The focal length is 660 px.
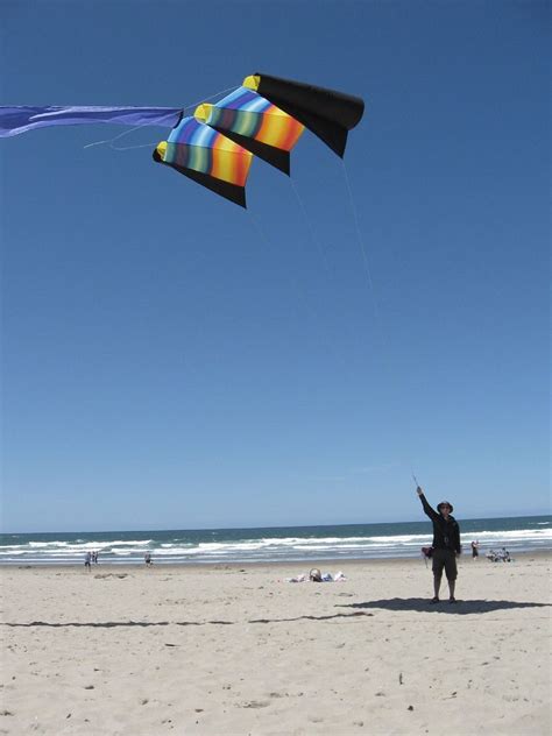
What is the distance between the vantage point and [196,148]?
862 cm

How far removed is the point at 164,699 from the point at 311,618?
13.0 feet

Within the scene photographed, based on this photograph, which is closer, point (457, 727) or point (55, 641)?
point (457, 727)

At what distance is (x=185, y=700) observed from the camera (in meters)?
4.71

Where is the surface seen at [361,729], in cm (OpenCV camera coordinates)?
(52, 219, 398)

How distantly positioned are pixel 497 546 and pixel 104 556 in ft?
80.1

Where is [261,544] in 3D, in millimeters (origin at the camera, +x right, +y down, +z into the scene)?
(-1218, 14767, 54969)

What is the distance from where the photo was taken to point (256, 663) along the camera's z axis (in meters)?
5.79

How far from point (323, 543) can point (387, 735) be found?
51.6 m

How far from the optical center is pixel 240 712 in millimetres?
4402

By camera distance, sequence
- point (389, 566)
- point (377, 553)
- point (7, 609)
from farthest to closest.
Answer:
point (377, 553) → point (389, 566) → point (7, 609)

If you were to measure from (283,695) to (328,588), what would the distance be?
9.28 m

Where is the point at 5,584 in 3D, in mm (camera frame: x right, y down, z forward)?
(-7234, 5772, 17547)

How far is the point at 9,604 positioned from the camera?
1131 cm

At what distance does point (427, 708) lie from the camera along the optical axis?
4281 mm

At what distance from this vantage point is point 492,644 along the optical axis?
20.1ft

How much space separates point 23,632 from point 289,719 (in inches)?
185

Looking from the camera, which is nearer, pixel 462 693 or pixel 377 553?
pixel 462 693

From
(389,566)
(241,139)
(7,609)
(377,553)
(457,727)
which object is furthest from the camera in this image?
(377,553)

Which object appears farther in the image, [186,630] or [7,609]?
[7,609]

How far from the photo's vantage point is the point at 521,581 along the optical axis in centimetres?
1395

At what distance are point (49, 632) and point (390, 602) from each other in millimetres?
4791

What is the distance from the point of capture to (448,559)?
29.3 feet
